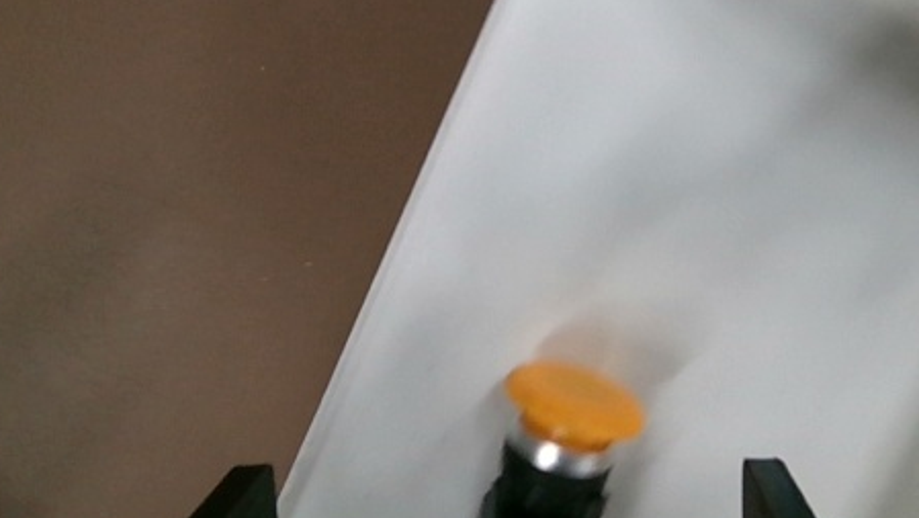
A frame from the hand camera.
the button side relative to gripper (left/right) ... right
